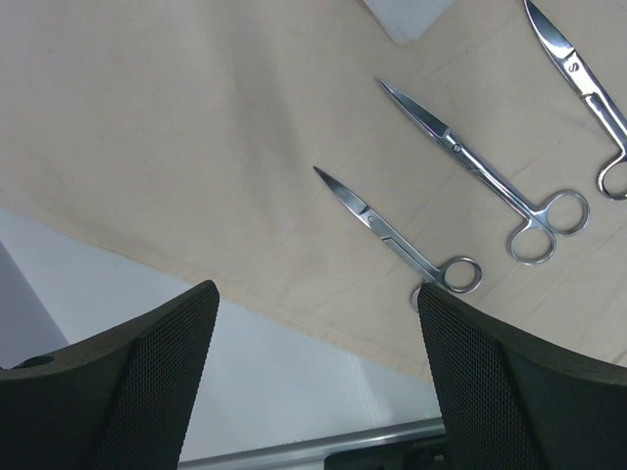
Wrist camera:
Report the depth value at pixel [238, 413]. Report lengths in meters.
0.317 meters
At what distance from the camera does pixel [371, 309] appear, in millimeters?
270 millimeters
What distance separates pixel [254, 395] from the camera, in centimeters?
30.8 centimeters
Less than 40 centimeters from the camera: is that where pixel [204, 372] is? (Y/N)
Y
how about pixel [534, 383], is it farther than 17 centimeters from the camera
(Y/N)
N
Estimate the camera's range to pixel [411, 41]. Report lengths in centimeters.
20.2 centimeters
